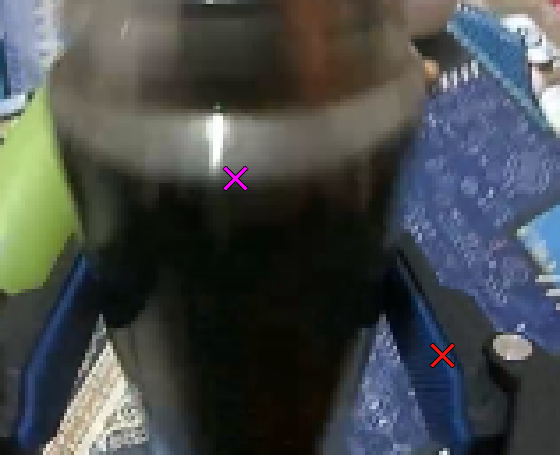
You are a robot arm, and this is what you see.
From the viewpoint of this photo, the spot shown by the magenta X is 7.2 cm away.
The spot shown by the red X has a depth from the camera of 8.4 cm.
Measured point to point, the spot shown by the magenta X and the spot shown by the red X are 4.5 cm apart.
